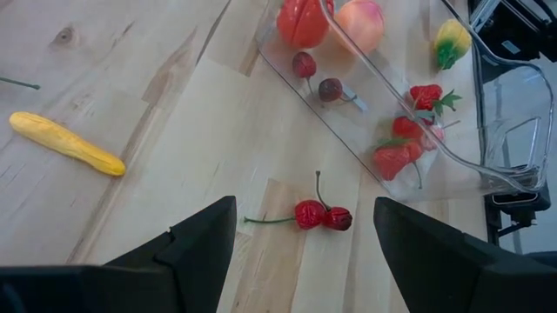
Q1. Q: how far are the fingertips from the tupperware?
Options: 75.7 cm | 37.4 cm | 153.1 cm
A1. 37.4 cm

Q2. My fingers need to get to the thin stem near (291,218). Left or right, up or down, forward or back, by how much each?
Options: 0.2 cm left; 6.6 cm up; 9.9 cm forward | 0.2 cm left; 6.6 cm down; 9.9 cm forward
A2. 0.2 cm left; 6.6 cm down; 9.9 cm forward

